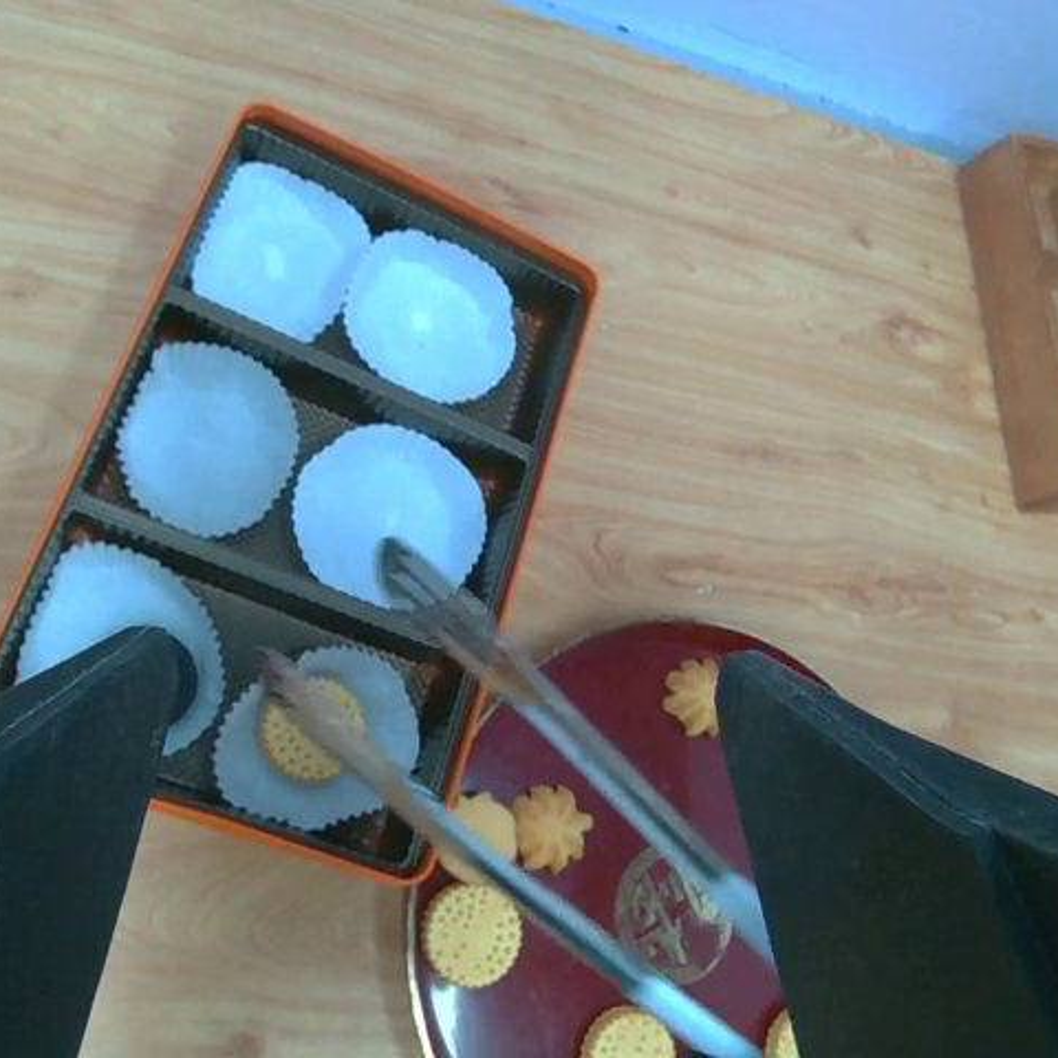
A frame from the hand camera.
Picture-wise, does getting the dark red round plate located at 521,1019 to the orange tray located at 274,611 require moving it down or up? up
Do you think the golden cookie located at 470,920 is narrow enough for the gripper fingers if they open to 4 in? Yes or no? Yes
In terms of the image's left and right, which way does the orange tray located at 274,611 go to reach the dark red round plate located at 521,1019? right
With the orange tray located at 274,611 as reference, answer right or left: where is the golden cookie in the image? right
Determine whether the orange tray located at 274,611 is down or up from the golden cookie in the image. up
